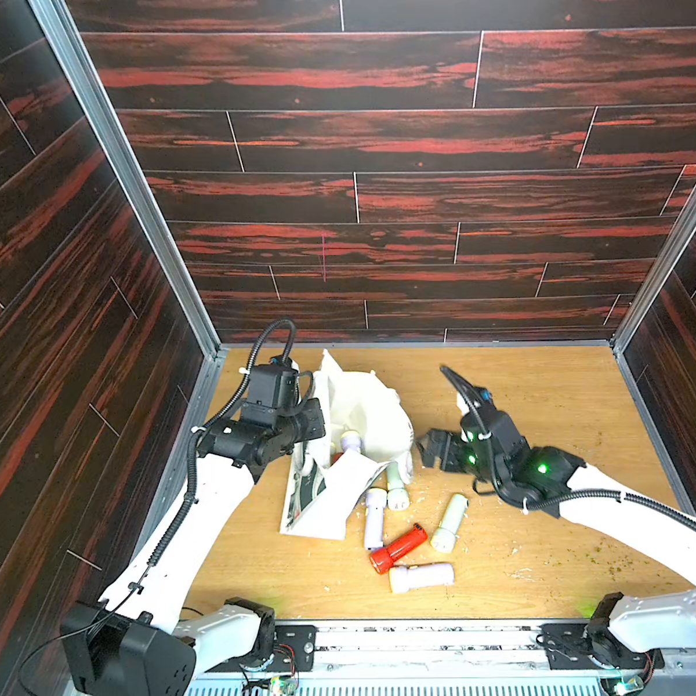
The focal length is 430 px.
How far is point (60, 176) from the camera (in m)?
0.711
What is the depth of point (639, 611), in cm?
59.8
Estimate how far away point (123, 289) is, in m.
0.862
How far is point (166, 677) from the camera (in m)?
0.403
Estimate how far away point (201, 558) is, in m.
0.459
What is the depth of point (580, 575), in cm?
84.0
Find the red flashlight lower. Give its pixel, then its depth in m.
(382, 558), 0.814 m
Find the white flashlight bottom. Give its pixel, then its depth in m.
(403, 578), 0.805 m
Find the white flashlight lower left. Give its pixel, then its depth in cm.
(374, 518), 86.9 cm
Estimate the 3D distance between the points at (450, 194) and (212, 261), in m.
0.575
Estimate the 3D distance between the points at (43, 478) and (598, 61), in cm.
114.5
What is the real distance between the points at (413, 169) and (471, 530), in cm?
74.4
